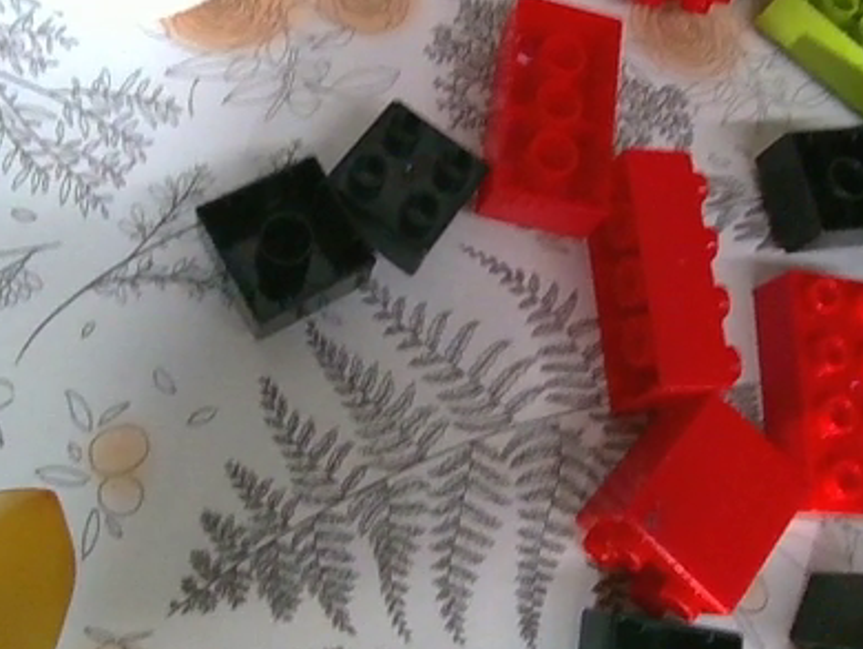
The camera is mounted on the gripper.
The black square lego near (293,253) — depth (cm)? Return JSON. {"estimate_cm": 20.3}
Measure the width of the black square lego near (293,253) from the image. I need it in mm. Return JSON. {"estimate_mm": 30}
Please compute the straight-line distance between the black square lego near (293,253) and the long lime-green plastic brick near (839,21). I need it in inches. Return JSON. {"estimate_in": 7.6}
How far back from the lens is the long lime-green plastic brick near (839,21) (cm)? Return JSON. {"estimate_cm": 27.8}
